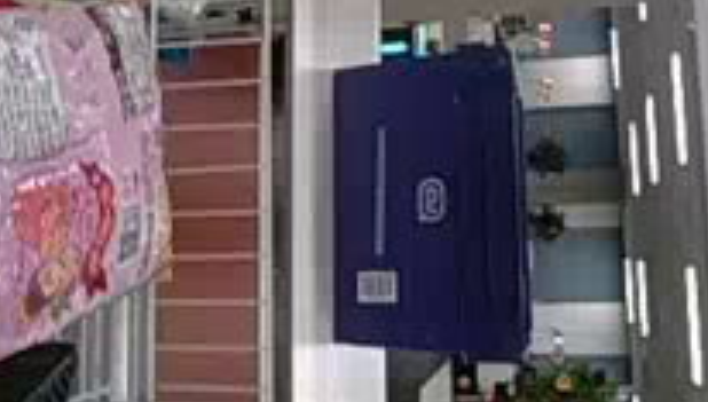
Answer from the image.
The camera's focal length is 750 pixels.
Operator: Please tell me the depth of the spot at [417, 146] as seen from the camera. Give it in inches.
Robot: about 50.8 inches
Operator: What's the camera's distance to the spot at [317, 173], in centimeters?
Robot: about 126.2 centimeters
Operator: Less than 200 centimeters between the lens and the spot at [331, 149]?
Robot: yes
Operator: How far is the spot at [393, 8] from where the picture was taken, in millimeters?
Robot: about 2642 millimeters
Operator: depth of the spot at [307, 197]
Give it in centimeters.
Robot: about 122.2 centimeters
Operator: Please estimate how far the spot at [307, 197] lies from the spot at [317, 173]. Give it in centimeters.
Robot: about 5.8 centimeters
